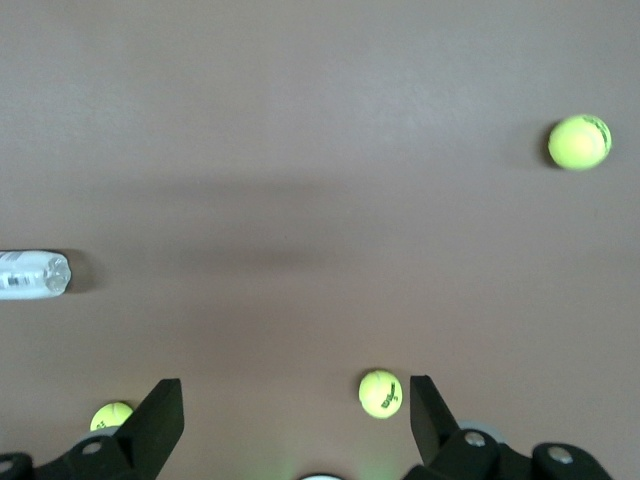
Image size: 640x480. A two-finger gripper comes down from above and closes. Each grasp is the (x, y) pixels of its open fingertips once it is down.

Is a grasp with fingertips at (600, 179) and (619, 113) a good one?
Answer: No

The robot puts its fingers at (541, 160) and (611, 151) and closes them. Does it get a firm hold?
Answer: Yes

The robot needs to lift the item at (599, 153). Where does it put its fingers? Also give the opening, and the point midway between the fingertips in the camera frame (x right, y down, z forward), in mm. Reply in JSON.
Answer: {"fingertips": [[569, 176], [582, 107]], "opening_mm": 85, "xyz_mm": [325, -127, 493]}

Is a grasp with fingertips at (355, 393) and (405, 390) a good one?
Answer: Yes

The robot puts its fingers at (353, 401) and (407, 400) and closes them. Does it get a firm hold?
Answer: Yes

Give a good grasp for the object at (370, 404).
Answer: [[353, 393], [407, 390]]

